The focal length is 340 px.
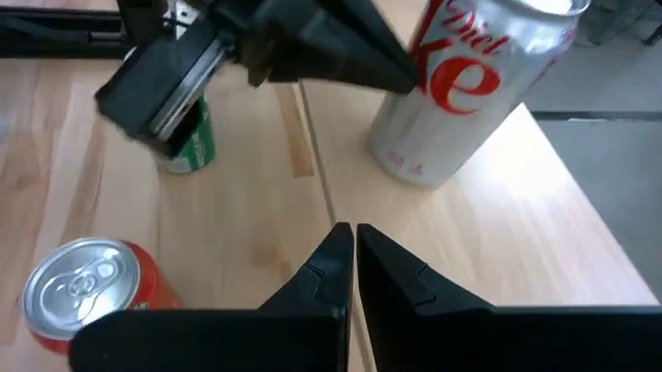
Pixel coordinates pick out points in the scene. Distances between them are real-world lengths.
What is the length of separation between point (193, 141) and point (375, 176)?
188 mm

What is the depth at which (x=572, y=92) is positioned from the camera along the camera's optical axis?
2.13 m

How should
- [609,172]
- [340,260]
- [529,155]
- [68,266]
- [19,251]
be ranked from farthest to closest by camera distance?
[609,172]
[19,251]
[529,155]
[68,266]
[340,260]

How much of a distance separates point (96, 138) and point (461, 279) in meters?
0.38

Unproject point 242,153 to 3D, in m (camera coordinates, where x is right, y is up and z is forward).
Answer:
(-0.100, 0.034, 0.386)

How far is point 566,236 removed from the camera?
0.738ft

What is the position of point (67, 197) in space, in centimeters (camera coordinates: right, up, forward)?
(-25.3, -1.4, 32.2)

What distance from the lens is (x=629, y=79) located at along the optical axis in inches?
91.91

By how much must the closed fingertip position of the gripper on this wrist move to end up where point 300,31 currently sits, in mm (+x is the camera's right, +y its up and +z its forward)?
(-22, 80, 27)

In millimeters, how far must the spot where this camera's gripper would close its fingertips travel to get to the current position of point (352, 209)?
96

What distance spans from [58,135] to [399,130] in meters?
0.37

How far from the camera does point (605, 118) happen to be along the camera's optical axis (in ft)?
6.69

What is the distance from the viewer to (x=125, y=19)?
403 millimetres

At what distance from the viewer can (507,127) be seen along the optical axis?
0.28 m

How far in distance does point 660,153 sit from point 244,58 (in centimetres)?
266.8

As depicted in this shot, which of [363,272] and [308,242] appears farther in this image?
[308,242]

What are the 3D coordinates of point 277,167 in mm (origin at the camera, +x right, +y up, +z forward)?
(-59, 18, 385)

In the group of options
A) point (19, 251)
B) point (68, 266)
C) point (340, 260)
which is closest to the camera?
point (340, 260)

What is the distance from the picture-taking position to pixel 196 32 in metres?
0.14

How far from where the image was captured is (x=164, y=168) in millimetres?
356

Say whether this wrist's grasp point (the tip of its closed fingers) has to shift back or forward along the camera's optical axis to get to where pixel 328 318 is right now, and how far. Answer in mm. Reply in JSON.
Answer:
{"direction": "back", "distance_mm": 73}

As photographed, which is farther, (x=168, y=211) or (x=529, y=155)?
(x=168, y=211)

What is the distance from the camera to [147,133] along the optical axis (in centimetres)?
11.7

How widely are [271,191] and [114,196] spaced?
0.15 meters

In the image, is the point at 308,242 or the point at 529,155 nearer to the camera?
the point at 529,155

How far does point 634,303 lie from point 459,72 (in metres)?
0.19

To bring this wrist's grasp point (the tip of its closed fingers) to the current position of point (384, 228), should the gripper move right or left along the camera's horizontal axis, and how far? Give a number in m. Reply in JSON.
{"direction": "right", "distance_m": 0.022}
